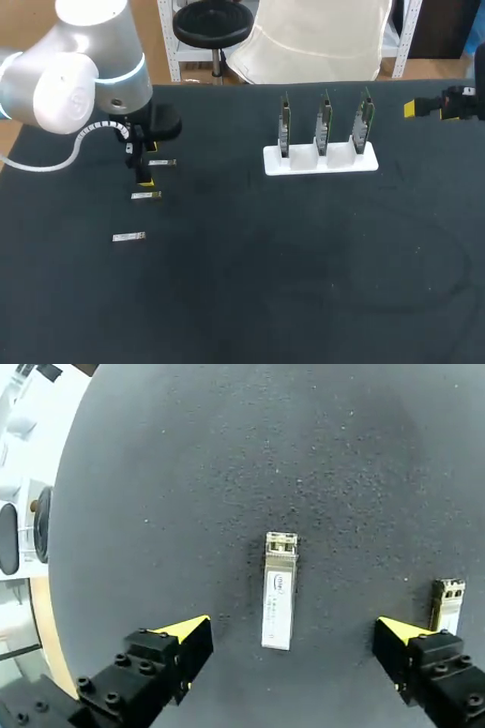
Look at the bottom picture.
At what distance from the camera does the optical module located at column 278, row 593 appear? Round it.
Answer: ~4 in
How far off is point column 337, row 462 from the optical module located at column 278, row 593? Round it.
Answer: ~3 in
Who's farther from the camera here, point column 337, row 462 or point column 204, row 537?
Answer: Point column 204, row 537
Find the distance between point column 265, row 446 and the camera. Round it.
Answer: ~4 in
